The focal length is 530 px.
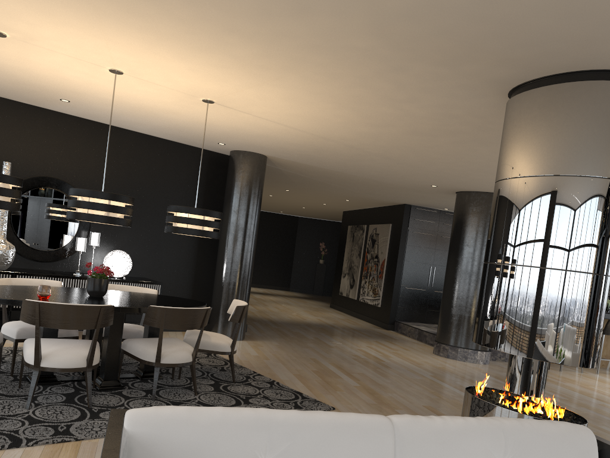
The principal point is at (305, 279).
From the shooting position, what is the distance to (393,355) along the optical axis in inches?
324

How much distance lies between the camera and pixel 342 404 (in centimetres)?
504

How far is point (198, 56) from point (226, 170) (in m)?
4.15

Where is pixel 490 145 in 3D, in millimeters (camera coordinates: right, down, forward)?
(1919, -1381, 5438)

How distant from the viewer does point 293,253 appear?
19.1 m

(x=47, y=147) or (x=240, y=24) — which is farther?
(x=47, y=147)

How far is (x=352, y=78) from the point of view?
13.0ft

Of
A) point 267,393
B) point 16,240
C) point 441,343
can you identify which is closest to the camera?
point 267,393

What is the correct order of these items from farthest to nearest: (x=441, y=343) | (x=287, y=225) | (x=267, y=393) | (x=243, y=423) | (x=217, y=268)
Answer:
(x=287, y=225), (x=441, y=343), (x=217, y=268), (x=267, y=393), (x=243, y=423)

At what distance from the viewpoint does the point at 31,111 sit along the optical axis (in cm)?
631

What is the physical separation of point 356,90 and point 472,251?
4.90m

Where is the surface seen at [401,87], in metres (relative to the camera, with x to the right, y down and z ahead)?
(0.74, -1.47, 4.03)

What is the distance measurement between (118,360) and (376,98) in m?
3.13

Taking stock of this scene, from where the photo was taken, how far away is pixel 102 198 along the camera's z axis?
14.3ft

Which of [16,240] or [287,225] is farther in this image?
[287,225]

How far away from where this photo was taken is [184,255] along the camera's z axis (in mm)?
7780

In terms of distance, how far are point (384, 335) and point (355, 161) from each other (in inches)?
169

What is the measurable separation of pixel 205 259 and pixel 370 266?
5.45 metres

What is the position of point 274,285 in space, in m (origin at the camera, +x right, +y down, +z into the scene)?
(-1.11, 0.23, 19.00)

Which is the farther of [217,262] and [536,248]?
[217,262]

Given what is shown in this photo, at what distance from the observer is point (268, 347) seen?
7514 mm

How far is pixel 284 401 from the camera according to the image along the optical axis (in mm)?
4834

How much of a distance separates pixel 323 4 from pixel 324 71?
1.04 m
